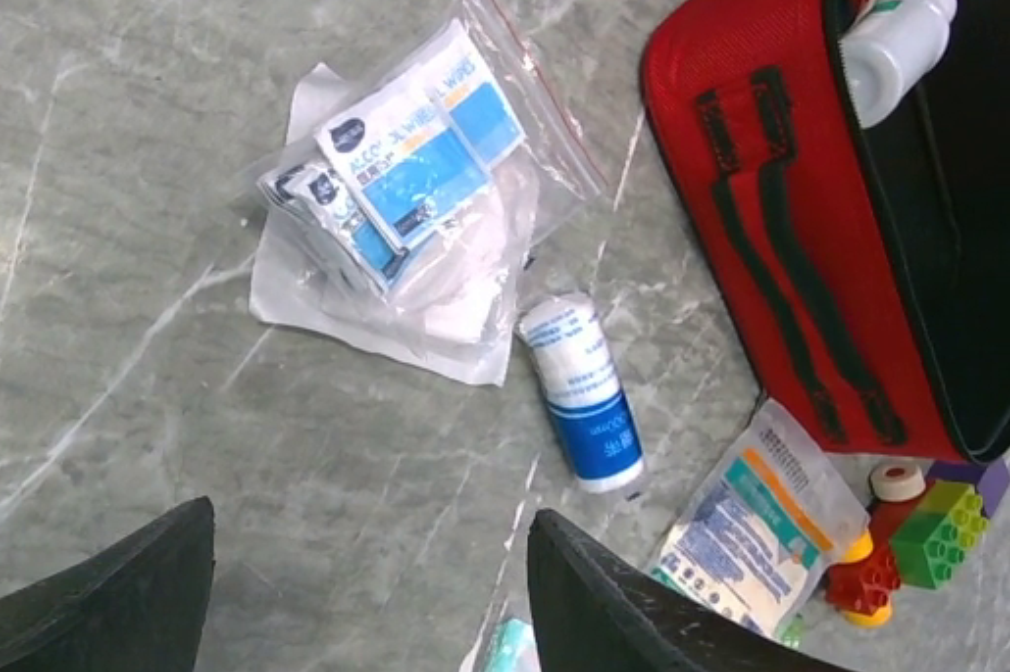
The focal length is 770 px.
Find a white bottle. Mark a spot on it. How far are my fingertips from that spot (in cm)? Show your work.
Where the fingertips would meet: pixel (368, 521), depth ≈ 14.9 cm
White bottle: pixel (897, 44), depth ≈ 37.7 cm
Ahead = object depth − fingertip depth = 37.7 − 14.9 = 22.8 cm
Right of the fingertips ≈ 25.3 cm
Down from the fingertips ≈ -21.0 cm
Total distance = √(ahead² + right² + down²) = √(22.8² + 25.3² + (-21.0)²) = 40.0 cm
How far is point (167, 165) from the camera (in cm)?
25.2
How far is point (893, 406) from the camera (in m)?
0.355
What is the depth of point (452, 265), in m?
0.271
